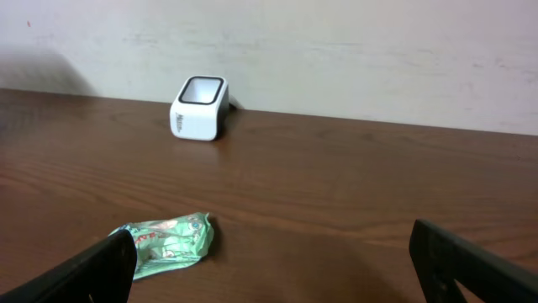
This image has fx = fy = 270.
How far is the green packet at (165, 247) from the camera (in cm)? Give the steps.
Actual size ≈ 4.9 cm
Edge pixels: (159, 220), (171, 269)
Size in pixels = √((171 - 159)² + (269 - 220)²) = 50 px
Distance = focal length × actual size / size in pixels = 270 × 4.9 / 50 = 26.5 cm
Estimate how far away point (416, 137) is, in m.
0.54
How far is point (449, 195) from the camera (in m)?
0.38
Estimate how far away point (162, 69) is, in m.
0.63
